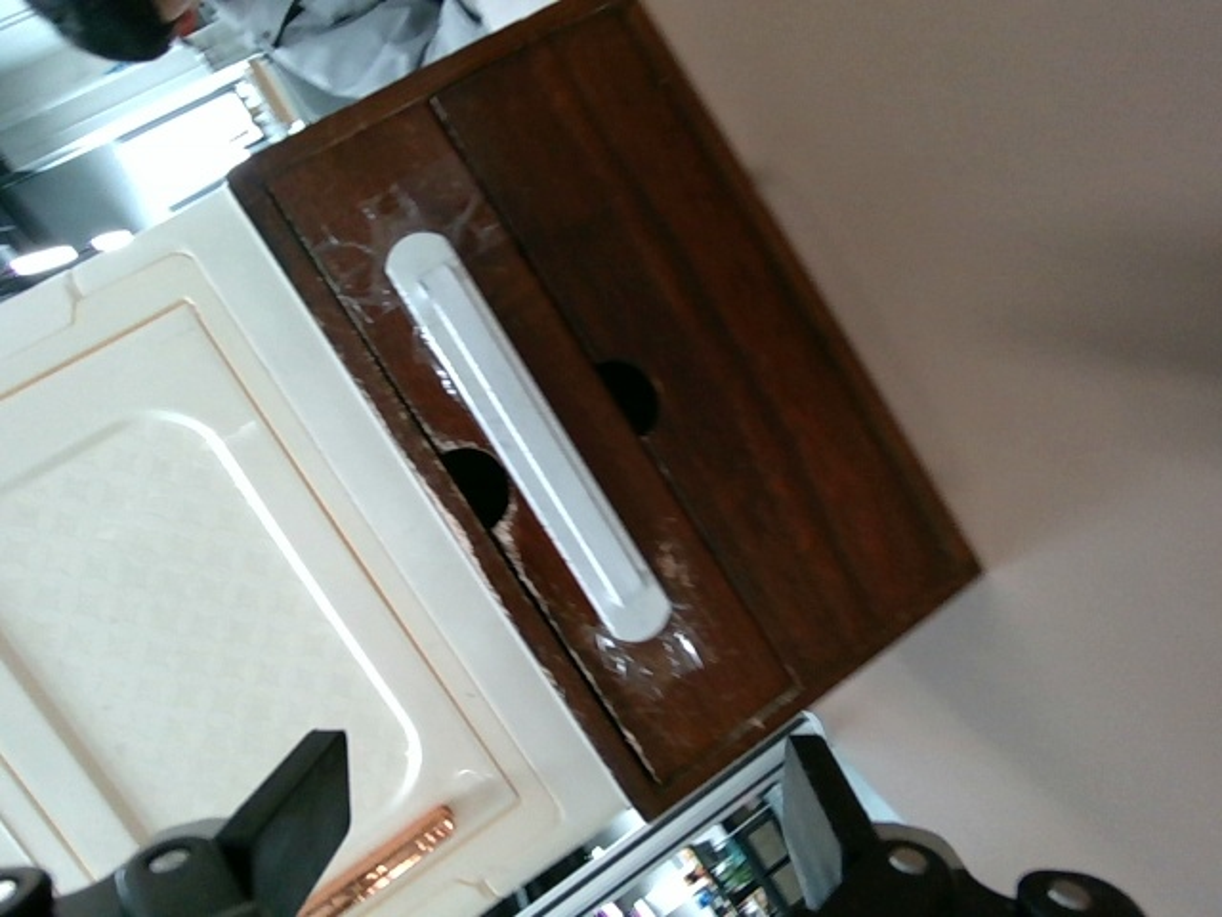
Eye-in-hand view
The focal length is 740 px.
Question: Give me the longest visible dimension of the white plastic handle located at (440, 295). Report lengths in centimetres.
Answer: 20.9 centimeters

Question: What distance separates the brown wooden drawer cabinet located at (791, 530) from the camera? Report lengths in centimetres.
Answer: 36.1 centimeters

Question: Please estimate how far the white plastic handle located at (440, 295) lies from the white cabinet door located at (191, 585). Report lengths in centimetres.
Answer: 16.3 centimeters

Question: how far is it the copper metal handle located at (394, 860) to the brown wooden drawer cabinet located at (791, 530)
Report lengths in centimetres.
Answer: 23.5 centimeters

